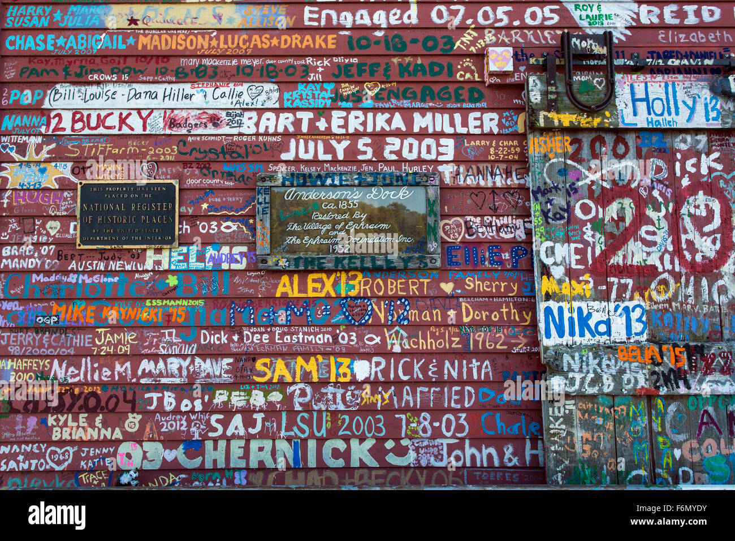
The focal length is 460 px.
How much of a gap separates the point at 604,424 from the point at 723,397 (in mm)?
834

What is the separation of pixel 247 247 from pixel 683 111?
3279 millimetres

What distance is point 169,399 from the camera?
3.30 metres

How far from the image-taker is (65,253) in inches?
133

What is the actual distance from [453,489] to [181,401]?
1.97 metres

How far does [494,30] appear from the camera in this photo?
3.50m

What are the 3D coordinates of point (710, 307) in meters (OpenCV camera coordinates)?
(2.41, 0.26, 3.26)

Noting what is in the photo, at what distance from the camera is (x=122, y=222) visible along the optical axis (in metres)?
3.38

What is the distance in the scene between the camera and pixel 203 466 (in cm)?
327

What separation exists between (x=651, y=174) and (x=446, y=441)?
241 cm

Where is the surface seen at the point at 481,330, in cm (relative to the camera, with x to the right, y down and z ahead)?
(82, 43, 336)

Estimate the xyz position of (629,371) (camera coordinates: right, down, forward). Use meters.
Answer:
(1.77, 0.68, 3.14)

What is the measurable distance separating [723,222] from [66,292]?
4723mm

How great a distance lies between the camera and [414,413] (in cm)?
331

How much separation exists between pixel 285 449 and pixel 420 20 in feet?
10.9

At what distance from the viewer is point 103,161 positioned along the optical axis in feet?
11.3

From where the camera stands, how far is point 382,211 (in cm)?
336

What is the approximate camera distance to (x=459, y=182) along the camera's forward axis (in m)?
3.43
